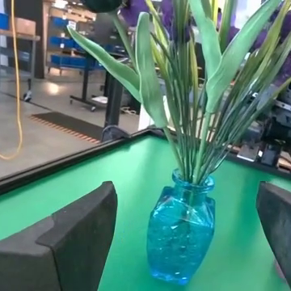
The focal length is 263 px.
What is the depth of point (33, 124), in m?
3.22
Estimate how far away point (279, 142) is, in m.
0.71
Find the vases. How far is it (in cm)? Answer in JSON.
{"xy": [183, 194], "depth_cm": 27.2}
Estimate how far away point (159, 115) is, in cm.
23.6
